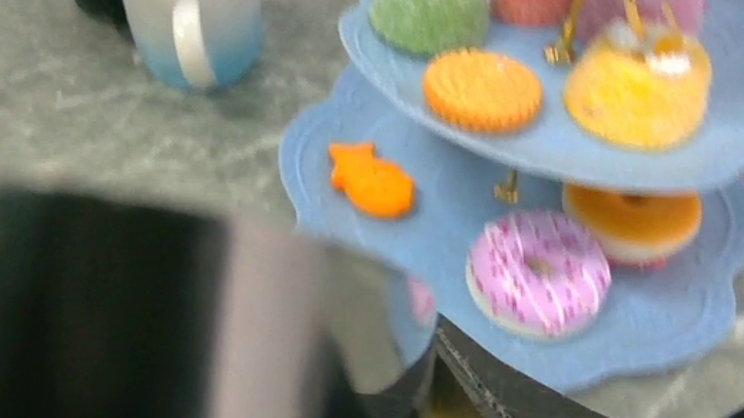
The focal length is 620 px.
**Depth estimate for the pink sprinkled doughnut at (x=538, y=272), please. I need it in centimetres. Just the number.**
29.9

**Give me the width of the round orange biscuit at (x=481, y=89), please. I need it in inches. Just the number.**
1.9

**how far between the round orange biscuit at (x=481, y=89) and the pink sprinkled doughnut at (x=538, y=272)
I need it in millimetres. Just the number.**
98

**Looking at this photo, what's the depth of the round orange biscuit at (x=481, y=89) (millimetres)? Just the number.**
251

